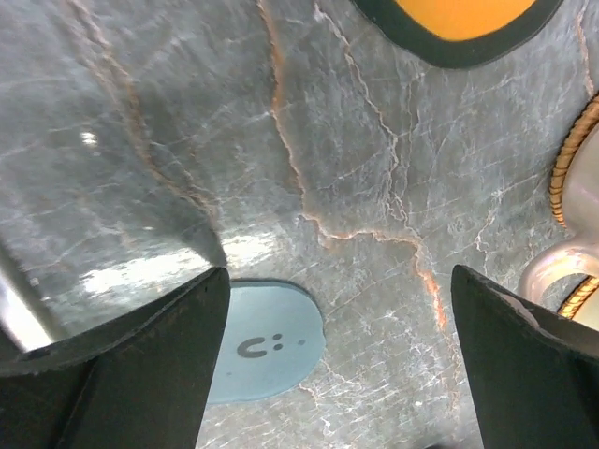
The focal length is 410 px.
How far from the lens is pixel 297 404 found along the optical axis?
0.751ft

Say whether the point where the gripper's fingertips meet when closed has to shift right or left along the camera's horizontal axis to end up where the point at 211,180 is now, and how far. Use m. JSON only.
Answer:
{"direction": "left", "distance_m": 0.042}

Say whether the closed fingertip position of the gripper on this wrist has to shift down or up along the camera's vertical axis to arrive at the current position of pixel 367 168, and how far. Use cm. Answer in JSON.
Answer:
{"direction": "up", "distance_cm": 3.9}

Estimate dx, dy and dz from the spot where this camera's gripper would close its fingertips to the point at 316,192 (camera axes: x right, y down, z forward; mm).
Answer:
(-8, -31, -2)

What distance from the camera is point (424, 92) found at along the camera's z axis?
132 millimetres

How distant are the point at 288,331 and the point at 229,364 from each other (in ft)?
0.10

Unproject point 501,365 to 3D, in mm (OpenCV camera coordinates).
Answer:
(50, 35, 96)

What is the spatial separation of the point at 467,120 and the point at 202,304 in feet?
0.36

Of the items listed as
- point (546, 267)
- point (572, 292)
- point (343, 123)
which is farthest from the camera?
point (572, 292)

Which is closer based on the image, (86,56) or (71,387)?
(71,387)

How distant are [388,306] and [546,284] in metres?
0.07

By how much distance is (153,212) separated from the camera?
0.449 ft

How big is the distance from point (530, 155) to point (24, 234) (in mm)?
184

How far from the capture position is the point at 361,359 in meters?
0.22

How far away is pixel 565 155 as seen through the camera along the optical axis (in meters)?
0.16

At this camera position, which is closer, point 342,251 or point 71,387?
point 71,387

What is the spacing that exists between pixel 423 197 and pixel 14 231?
13.9 cm

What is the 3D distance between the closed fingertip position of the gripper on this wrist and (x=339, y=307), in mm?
44

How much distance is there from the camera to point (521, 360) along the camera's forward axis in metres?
0.09

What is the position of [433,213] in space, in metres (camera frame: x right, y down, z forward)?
(0.057, -0.005, 0.166)

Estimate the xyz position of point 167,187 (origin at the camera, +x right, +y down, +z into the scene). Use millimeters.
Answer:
(-41, -12, 133)

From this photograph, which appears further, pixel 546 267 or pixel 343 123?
pixel 546 267

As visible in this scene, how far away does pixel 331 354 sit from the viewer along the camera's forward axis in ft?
0.68

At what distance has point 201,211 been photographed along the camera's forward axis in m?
0.14

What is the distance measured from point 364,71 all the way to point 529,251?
5.43 inches

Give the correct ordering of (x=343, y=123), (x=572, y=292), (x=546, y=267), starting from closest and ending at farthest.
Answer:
(x=343, y=123), (x=546, y=267), (x=572, y=292)

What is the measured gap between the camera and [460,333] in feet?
0.43
